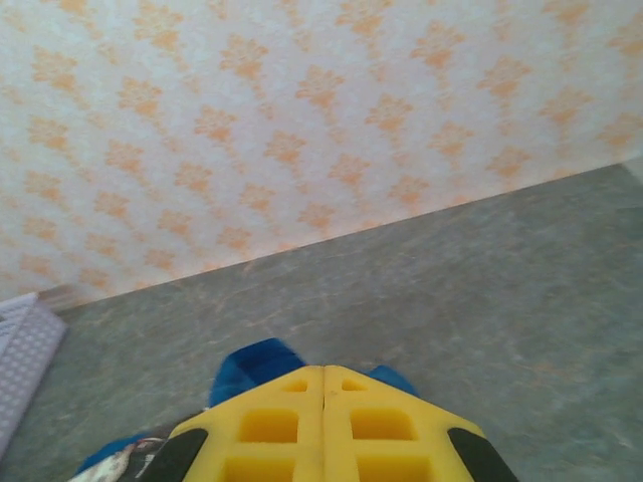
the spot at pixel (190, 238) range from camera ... 25.0 inches
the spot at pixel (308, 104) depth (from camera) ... 19.2 inches
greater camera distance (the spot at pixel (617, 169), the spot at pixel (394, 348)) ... the spot at pixel (617, 169)
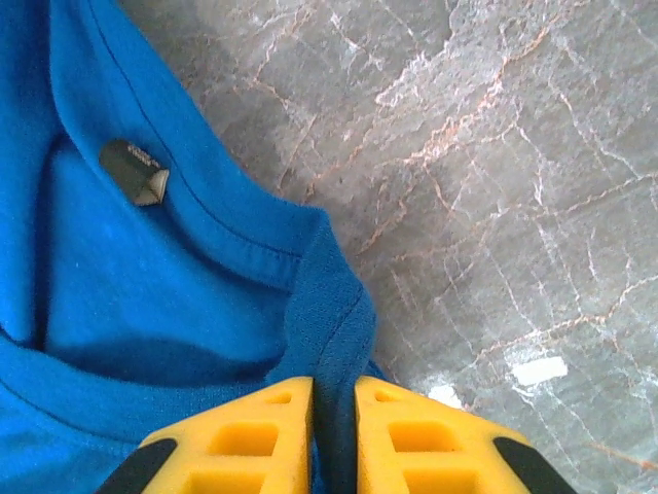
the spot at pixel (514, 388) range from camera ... 5.1 inches
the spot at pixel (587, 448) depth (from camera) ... 5.1 inches
